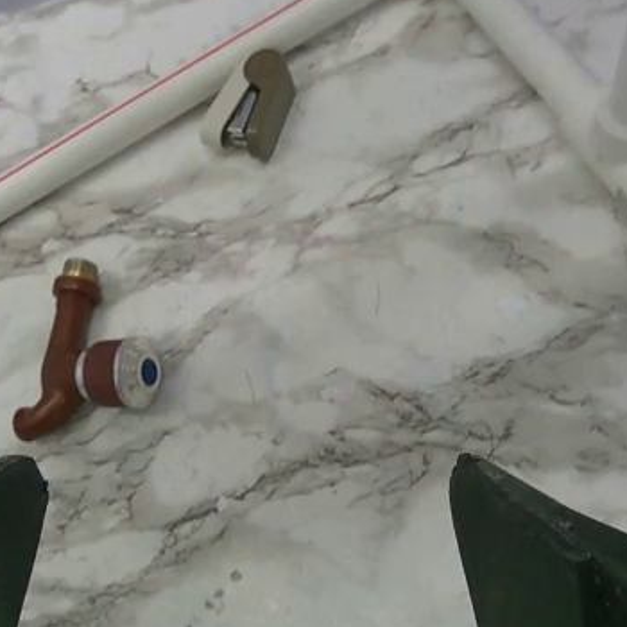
I want to know the distance between the gripper fingertips and the reddish-brown faucet at (111,371). Use millimeters. 226 mm.
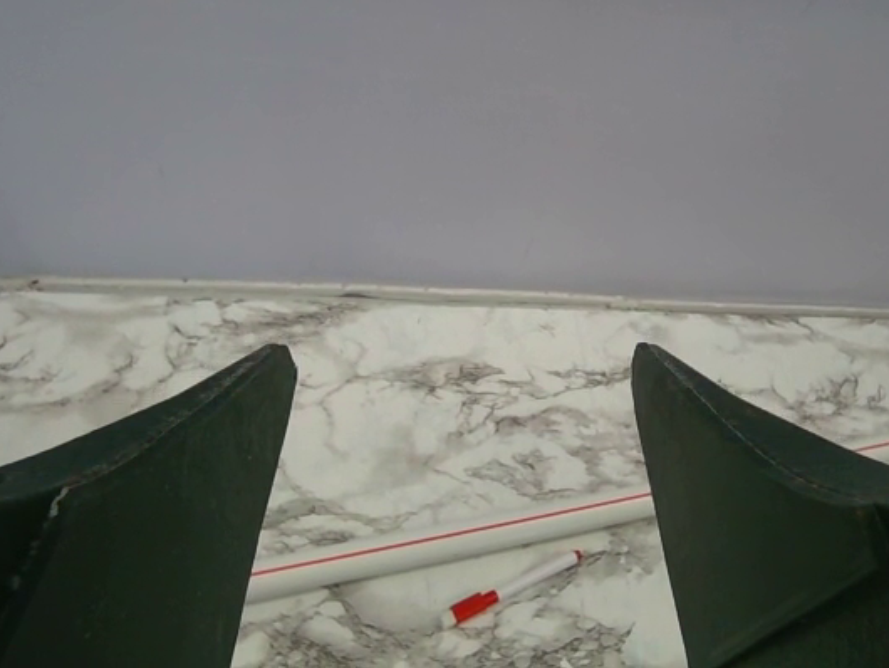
I want to know the distance between the gripper fingertips and the red-capped marker at (483,600). Use millimeters. 366 mm.
